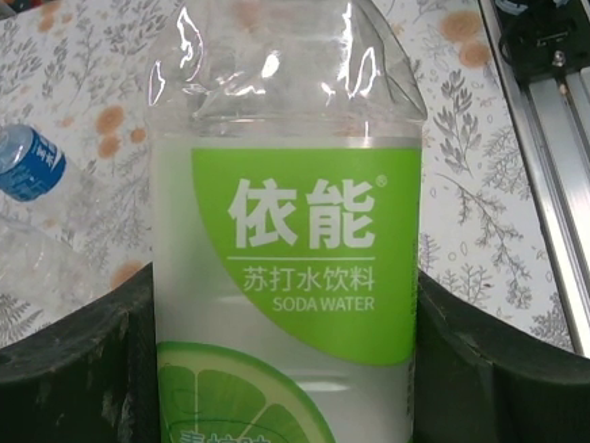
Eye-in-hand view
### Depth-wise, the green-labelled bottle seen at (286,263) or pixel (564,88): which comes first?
That would be the green-labelled bottle seen at (286,263).

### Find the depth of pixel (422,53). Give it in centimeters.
It's about 51.6 centimeters away.

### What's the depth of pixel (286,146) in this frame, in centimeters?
It's about 9.3 centimeters away.

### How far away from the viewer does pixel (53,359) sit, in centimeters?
Its depth is about 7.6 centimeters.

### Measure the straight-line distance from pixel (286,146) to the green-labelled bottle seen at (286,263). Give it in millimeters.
Approximately 20 millimeters.

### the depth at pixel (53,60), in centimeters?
Looks like 71.1 centimeters.

